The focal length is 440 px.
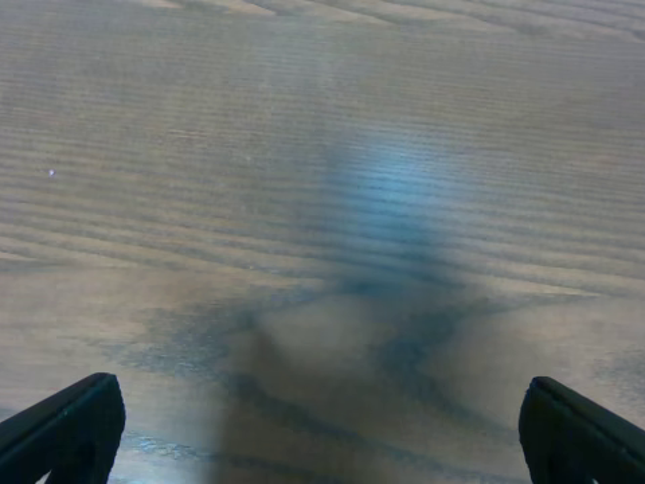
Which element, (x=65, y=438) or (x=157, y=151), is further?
(x=157, y=151)

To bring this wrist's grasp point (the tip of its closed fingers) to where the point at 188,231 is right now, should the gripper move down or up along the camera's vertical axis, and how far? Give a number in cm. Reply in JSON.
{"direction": "up", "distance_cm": 3.9}

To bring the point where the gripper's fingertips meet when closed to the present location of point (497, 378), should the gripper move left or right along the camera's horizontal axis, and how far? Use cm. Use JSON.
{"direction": "right", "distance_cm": 7.9}

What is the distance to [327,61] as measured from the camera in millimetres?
264

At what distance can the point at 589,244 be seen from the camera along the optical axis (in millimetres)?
222

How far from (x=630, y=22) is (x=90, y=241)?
364 mm

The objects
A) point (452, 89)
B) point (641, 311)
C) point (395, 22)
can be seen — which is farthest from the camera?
point (395, 22)

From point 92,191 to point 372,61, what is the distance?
177 mm

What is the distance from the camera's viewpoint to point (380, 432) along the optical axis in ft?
0.592

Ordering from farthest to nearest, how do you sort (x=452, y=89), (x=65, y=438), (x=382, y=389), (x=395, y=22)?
1. (x=395, y=22)
2. (x=452, y=89)
3. (x=382, y=389)
4. (x=65, y=438)

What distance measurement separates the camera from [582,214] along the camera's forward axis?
22.9 centimetres

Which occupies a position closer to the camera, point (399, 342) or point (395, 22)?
point (399, 342)

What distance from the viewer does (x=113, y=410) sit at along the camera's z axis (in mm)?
92

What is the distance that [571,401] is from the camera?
80 millimetres

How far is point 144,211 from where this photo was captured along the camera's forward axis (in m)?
0.216

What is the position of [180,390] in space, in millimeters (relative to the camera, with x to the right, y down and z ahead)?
(-60, 63, 183)

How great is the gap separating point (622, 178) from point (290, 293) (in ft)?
0.634

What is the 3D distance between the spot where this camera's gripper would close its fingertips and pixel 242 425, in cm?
9.8

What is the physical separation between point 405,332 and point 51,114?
22.1 centimetres

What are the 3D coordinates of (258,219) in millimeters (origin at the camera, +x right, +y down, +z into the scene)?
(-32, -11, 217)

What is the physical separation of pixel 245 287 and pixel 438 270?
9.3 cm

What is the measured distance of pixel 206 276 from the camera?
0.204m

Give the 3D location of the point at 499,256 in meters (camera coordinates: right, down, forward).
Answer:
(0.087, 0.007, 0.216)

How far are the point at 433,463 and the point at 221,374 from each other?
0.312 feet

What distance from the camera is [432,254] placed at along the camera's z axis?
0.704 ft

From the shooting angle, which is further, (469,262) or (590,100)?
(590,100)

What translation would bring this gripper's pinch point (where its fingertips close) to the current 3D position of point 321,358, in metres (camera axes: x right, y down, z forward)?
(0.002, 0.017, 0.096)
